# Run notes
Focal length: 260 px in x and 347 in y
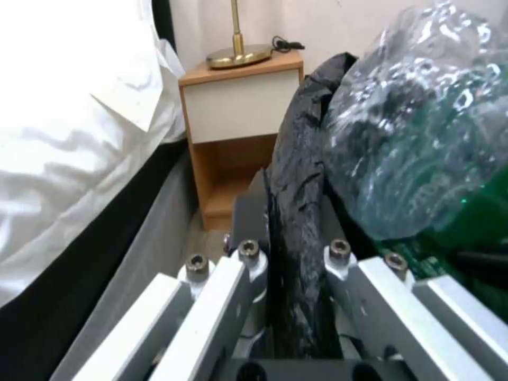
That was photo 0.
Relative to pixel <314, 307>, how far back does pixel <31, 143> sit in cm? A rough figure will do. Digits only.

27

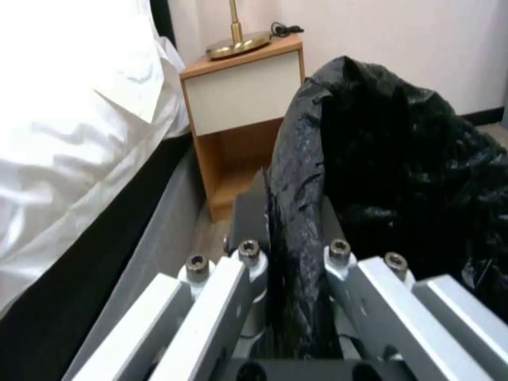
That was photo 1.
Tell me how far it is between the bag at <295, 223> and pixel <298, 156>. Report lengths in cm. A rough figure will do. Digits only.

3

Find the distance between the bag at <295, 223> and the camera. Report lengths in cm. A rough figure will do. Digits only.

10

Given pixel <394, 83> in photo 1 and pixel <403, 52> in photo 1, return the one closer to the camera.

pixel <394, 83> in photo 1

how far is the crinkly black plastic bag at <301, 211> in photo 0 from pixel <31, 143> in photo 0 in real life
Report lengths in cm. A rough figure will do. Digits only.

41

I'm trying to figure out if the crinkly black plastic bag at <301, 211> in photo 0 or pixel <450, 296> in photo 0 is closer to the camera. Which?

pixel <450, 296> in photo 0

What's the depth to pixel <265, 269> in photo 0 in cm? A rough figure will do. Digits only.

9

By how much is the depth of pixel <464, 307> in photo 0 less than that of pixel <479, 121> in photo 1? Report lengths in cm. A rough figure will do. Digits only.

104

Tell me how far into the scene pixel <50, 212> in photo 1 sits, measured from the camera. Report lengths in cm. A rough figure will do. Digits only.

37

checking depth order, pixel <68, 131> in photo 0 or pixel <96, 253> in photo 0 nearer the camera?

pixel <68, 131> in photo 0

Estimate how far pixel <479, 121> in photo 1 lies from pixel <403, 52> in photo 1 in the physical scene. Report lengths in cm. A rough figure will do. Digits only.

43

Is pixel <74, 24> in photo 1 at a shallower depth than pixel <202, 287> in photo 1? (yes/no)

No

